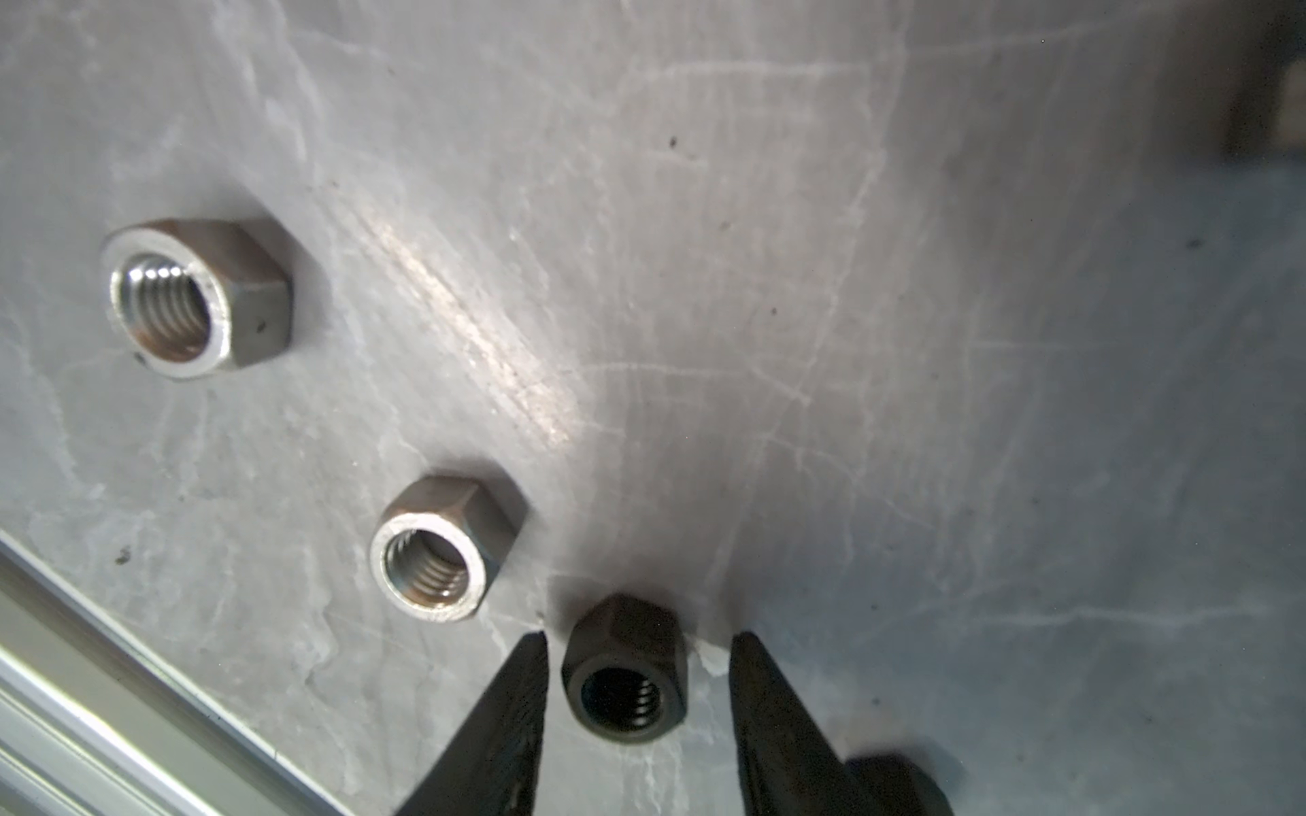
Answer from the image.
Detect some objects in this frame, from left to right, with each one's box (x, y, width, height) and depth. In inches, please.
1. silver hex nut: [101, 220, 191, 159]; 3.3 in
2. silver hex nut: [369, 477, 147, 145]; 3.7 in
3. black hex nut: [561, 594, 127, 149]; 3.5 in

